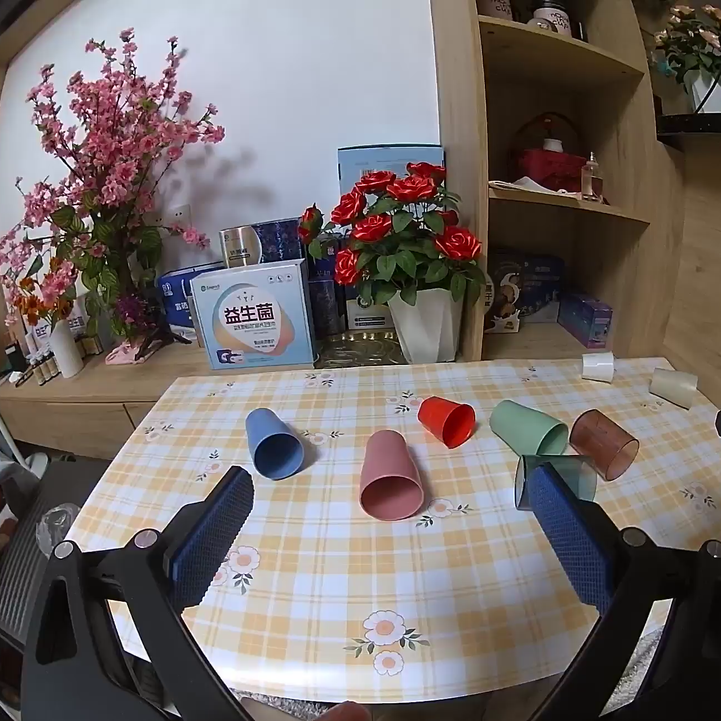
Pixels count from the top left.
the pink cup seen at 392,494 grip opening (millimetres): 62
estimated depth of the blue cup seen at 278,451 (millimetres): 459
